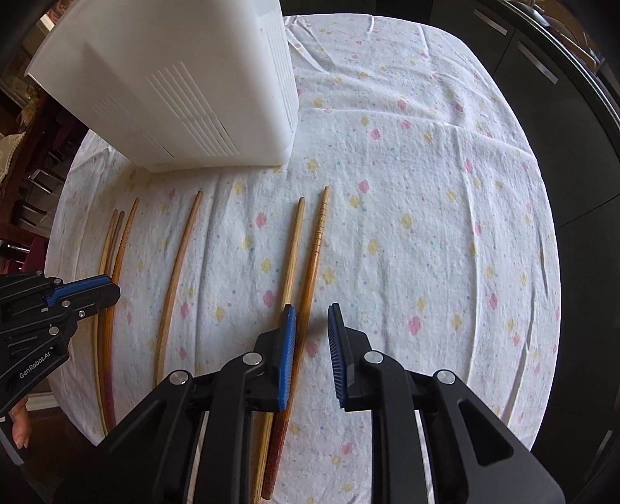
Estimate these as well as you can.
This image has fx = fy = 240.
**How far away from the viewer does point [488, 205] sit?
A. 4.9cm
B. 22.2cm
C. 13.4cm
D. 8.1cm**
C. 13.4cm

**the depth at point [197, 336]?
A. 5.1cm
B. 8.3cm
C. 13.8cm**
C. 13.8cm

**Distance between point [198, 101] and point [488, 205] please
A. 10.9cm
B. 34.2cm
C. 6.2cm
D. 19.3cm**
D. 19.3cm

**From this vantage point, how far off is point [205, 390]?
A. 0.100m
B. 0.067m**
B. 0.067m

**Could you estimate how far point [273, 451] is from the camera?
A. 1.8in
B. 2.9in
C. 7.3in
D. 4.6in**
D. 4.6in

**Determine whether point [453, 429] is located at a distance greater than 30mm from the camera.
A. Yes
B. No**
A. Yes

